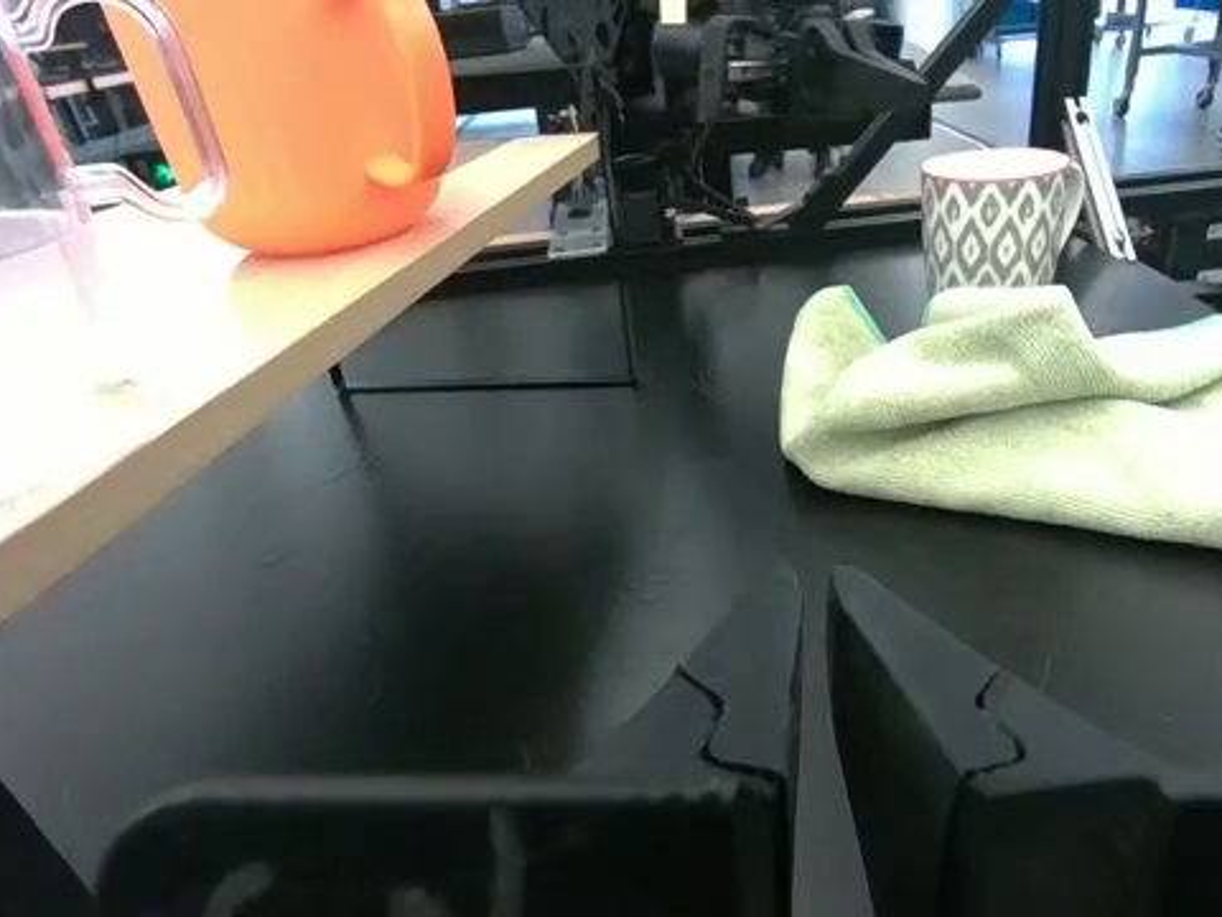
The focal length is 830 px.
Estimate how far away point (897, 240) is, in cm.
71.9
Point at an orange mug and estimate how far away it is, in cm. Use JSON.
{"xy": [327, 80], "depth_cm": 24.2}
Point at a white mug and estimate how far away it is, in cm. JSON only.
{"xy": [999, 192], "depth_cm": 45.3}
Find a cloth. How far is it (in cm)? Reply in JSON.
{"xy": [1174, 434], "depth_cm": 35.7}
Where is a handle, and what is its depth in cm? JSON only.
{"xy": [421, 59], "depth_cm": 25.1}
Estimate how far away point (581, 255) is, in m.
0.701
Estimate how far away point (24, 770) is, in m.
0.283
